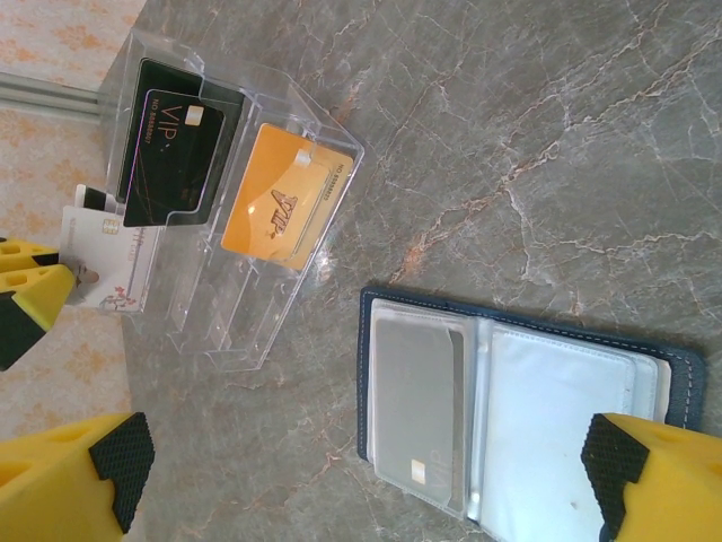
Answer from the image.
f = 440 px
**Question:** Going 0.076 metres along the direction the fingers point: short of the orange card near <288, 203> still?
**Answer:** yes

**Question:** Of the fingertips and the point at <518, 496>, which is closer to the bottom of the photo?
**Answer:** the point at <518, 496>

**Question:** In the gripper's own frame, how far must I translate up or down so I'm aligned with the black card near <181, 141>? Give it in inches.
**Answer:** 1.1 inches up

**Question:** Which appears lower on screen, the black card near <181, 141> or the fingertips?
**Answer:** the fingertips

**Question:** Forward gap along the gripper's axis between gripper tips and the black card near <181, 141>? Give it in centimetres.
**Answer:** 17.9 centimetres

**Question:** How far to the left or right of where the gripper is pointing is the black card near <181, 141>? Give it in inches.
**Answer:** 4.0 inches left

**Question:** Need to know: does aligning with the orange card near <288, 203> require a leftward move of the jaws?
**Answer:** yes

